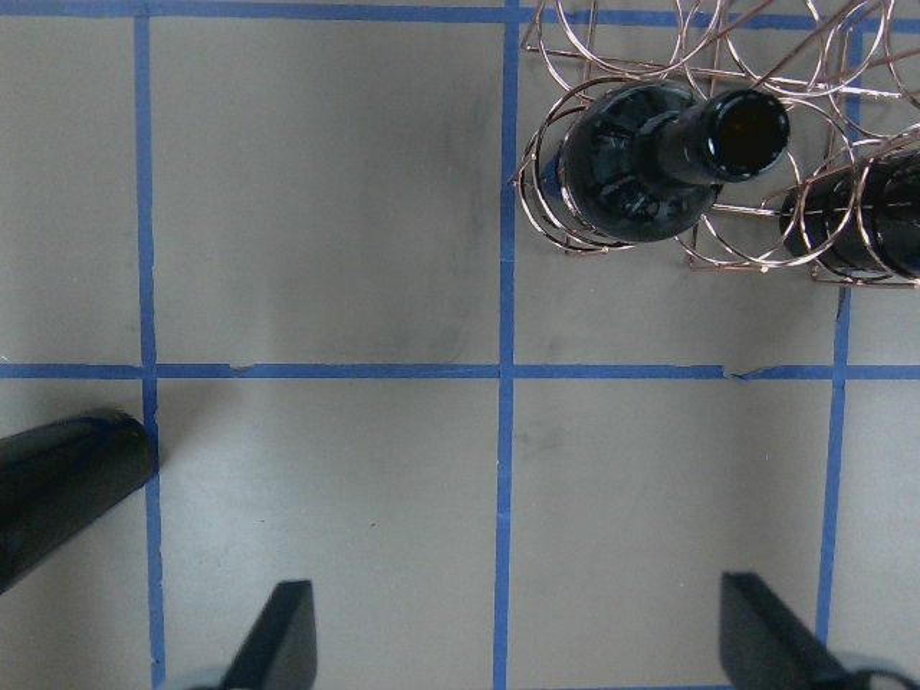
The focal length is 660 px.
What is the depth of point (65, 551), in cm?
46.2
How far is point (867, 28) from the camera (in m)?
0.45
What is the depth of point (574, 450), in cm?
47.0
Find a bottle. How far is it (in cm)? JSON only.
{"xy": [640, 166], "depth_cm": 26.6}
